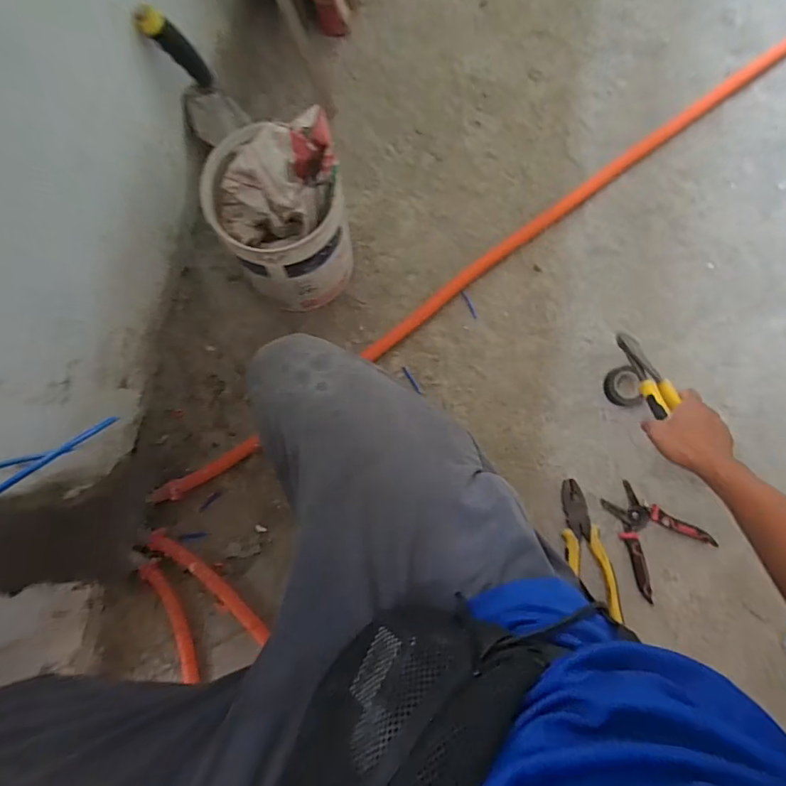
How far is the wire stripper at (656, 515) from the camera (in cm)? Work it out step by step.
Endpoints: (624, 479), (652, 604)
True size: about 19.1 cm
Size in the image = sqrt((652 - 624)^2 + (604 - 479)^2) = 128 px
Focal length: about 470 px
Depth = focal length * true size / size in the image = 470 * 19.1 / 128 = 70.1 cm
